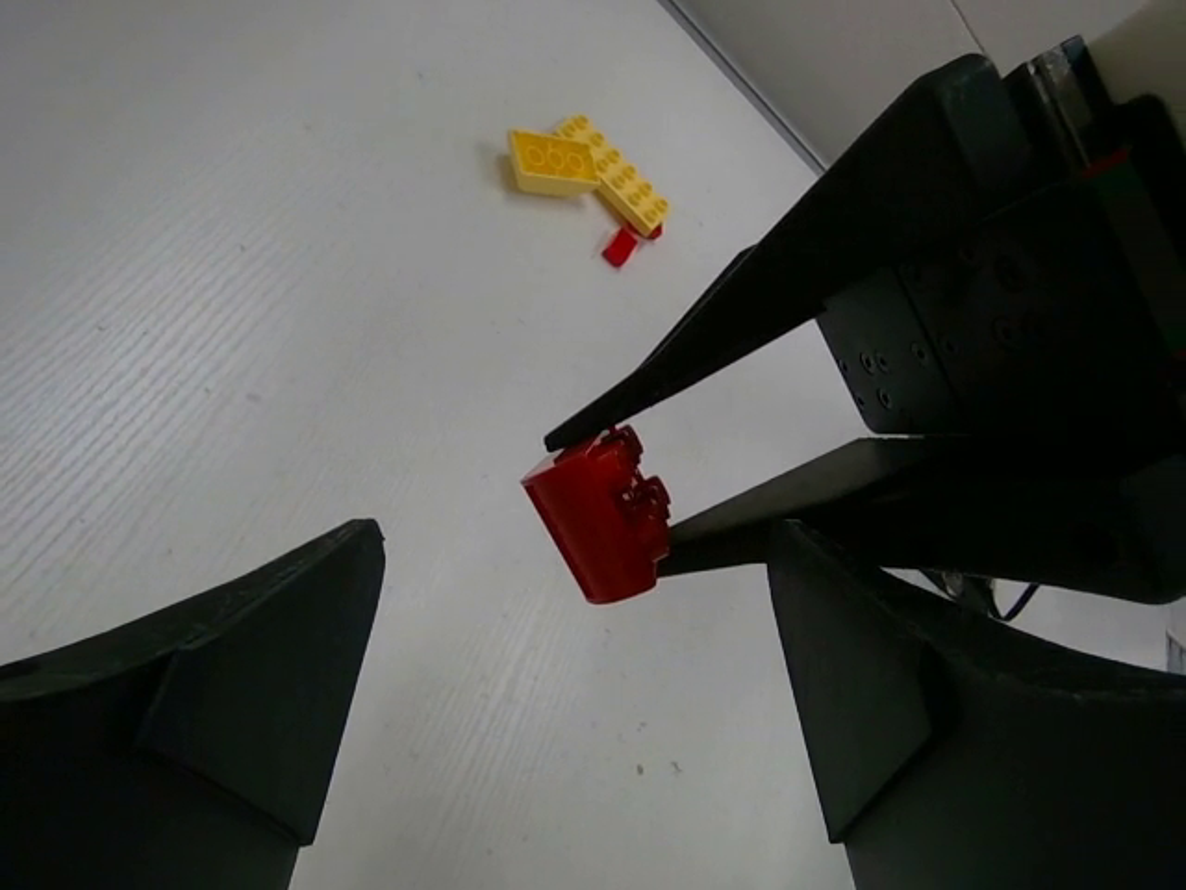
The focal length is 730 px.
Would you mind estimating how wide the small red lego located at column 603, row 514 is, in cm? 2.7 centimetres.
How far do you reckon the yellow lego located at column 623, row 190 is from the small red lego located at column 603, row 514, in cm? 40.4 centimetres.
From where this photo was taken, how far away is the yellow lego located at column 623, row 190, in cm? 50.3 centimetres.
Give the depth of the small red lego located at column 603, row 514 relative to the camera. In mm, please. 150 millimetres.
